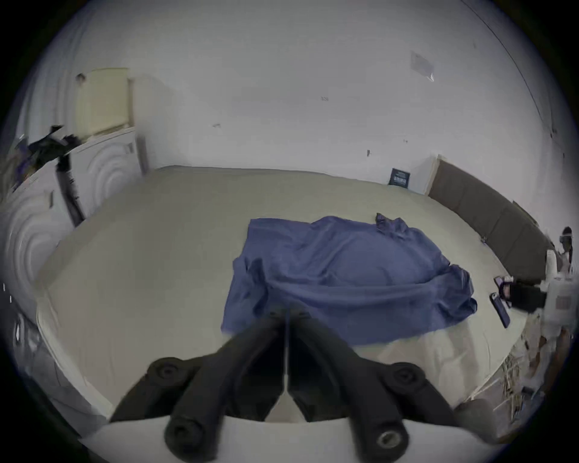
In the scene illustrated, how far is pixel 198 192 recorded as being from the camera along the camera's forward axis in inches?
25.48

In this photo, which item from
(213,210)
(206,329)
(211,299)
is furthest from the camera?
(213,210)

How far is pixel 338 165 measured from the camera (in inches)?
40.42

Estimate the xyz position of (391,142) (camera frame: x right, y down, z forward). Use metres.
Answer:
(0.684, -0.604, 0.920)

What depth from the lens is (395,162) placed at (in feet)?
3.280

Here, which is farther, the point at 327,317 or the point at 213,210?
the point at 213,210

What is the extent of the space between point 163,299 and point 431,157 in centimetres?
165.2

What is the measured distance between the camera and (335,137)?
92.6 centimetres

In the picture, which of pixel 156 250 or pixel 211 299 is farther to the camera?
pixel 156 250

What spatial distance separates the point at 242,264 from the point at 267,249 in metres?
0.068

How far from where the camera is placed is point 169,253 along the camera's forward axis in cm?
35.5

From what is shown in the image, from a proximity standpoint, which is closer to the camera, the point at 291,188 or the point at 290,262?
the point at 290,262

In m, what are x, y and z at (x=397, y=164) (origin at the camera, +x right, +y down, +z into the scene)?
(0.768, -0.486, 1.002)

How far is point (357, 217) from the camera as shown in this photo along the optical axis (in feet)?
1.933

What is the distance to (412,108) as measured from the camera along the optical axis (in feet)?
2.474

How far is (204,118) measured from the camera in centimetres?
83.6

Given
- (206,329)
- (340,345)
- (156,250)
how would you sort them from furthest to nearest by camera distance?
(156,250) > (206,329) > (340,345)

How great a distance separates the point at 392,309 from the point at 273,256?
0.280m

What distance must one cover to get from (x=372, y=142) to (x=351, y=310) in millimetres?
1065

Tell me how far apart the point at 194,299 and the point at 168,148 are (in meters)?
1.193

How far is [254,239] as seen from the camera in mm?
413

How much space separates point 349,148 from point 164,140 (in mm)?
1273

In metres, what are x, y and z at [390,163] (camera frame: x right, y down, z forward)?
(0.703, -0.483, 1.006)
